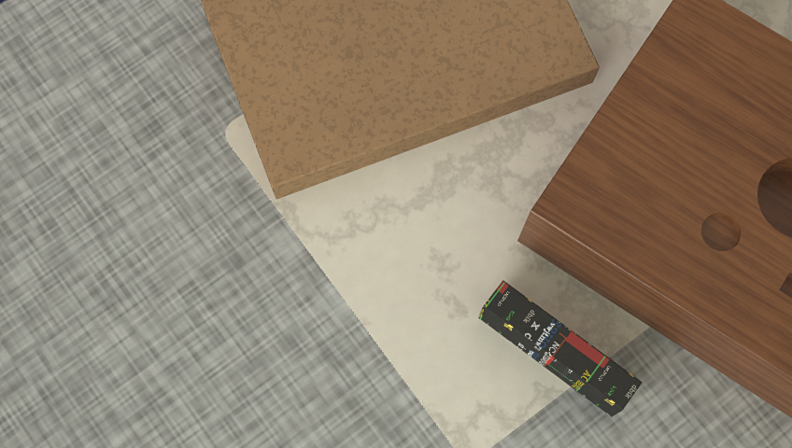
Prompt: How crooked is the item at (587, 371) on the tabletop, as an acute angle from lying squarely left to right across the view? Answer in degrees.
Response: 37

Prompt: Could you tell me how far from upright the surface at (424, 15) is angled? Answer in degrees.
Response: 90

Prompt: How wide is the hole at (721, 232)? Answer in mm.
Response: 19

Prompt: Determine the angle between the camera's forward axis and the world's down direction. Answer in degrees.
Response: 16

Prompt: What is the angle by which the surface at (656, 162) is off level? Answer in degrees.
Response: 0

